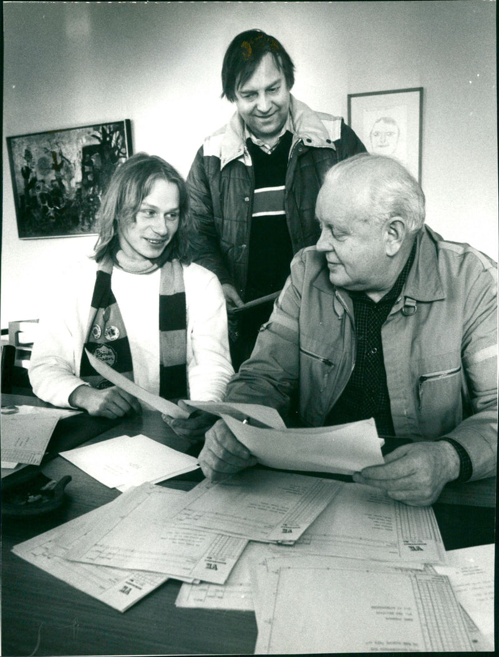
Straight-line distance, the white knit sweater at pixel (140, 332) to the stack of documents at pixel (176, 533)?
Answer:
0.5 meters.
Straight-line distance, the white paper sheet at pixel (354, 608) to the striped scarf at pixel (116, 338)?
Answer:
0.7 meters.
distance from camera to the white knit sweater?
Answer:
1.5 meters.
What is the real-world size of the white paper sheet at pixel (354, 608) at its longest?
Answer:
0.3 meters.
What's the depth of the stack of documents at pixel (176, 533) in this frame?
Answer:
1.3 meters.
